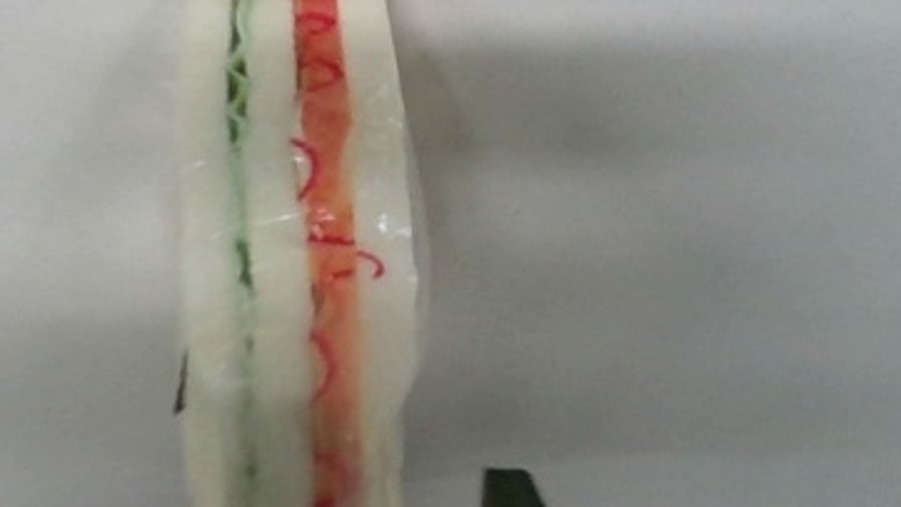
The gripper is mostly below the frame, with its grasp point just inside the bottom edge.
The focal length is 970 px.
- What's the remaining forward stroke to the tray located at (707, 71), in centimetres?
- About 9.6 cm.
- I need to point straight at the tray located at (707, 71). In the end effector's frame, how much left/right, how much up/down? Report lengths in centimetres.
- It's 11.4 cm to the right and 6.6 cm up in the gripper's frame.
